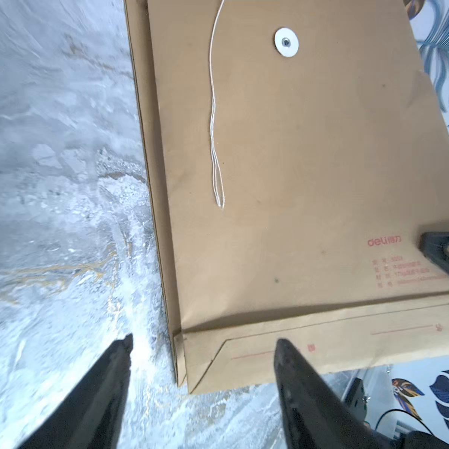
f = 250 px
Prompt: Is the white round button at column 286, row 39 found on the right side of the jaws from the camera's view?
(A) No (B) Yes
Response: (B) Yes

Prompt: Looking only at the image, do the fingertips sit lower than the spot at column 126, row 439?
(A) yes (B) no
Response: (B) no

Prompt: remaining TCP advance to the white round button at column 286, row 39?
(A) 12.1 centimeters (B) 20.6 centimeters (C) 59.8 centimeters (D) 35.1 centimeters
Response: (B) 20.6 centimeters

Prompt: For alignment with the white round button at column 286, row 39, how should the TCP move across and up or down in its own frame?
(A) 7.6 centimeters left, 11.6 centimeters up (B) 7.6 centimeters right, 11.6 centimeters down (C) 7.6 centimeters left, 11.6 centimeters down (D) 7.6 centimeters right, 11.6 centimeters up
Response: (D) 7.6 centimeters right, 11.6 centimeters up

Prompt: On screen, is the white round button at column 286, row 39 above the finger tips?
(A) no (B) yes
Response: (B) yes

